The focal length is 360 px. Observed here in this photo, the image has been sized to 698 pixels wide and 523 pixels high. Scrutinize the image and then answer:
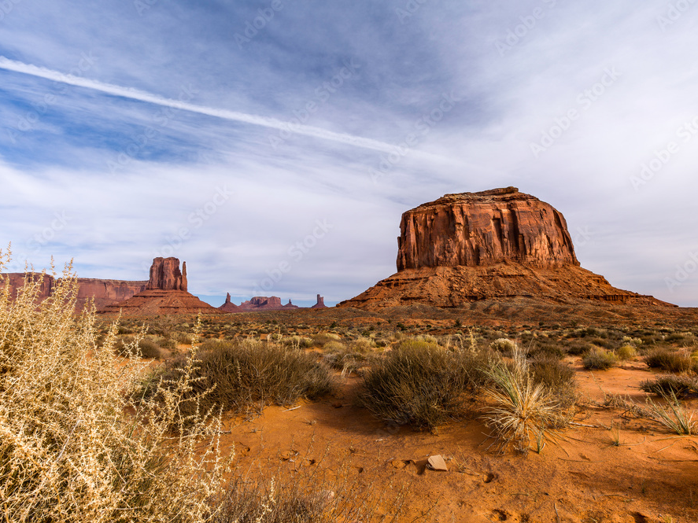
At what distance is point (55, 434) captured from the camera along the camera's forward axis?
1662mm

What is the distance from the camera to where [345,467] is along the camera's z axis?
12.4 feet

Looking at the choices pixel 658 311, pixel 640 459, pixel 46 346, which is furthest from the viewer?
pixel 658 311

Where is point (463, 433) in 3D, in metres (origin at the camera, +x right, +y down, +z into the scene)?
(1.44, 2.16, 4.45)

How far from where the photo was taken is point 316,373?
21.7 feet

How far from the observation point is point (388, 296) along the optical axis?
53.9 metres

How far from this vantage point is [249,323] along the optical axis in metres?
29.5

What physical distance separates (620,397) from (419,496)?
12.5 ft

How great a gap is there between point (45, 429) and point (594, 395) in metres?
6.85

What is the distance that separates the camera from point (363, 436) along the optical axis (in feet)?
15.6

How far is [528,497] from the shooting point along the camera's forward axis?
3.14m

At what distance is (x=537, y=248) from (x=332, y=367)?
60.4m

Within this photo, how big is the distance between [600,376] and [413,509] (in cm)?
674

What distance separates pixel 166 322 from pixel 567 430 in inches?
1107

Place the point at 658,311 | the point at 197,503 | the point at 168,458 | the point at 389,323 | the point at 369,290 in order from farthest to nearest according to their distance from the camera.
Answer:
the point at 369,290
the point at 658,311
the point at 389,323
the point at 168,458
the point at 197,503

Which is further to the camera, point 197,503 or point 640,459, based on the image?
point 640,459

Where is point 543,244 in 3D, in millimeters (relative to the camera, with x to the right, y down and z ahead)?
(33078, -2771, 59877)

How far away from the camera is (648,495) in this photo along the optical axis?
2972 mm

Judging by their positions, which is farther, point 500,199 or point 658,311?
point 500,199

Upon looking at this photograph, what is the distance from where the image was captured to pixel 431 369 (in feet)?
17.2

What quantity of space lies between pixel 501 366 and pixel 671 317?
132 ft

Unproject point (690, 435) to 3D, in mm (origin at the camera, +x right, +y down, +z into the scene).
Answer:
(3822, 1946, 3890)

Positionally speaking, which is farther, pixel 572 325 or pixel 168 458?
pixel 572 325
